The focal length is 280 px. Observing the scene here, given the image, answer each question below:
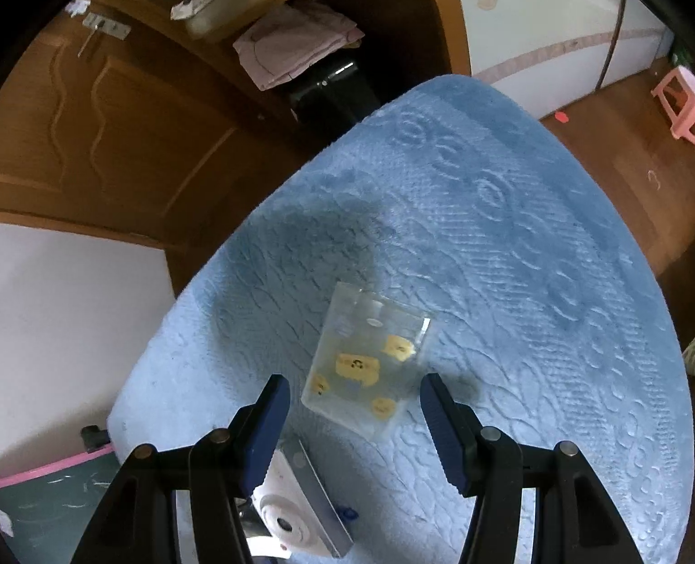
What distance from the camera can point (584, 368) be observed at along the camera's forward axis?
0.090 metres

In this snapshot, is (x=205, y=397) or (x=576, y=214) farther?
(x=205, y=397)

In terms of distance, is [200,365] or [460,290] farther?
[200,365]

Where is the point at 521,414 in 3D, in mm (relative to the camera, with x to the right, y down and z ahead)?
(81, 60, 101)

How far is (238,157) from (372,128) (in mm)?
1077

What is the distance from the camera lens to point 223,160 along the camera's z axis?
986 mm

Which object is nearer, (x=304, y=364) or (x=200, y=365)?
(x=304, y=364)

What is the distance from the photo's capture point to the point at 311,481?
13.0cm

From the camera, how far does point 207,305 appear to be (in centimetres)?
18.4

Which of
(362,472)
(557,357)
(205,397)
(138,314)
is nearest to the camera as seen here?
(557,357)

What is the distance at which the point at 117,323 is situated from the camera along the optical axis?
0.765 meters

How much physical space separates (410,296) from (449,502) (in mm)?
114

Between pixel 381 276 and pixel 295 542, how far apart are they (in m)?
0.176

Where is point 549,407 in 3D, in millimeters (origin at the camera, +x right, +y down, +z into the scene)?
(94, 56, 95)

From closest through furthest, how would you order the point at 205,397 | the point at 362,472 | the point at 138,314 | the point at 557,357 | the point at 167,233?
1. the point at 557,357
2. the point at 362,472
3. the point at 205,397
4. the point at 138,314
5. the point at 167,233

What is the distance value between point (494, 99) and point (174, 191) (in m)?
1.200

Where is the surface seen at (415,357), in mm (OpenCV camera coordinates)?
(26, 29, 103)

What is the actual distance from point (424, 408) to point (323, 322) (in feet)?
0.223

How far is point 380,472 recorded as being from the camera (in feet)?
0.407

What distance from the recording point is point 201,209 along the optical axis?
1135mm

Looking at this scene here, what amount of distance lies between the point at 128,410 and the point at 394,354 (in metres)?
0.352

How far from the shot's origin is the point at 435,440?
0.083 meters

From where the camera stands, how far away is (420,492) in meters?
0.114
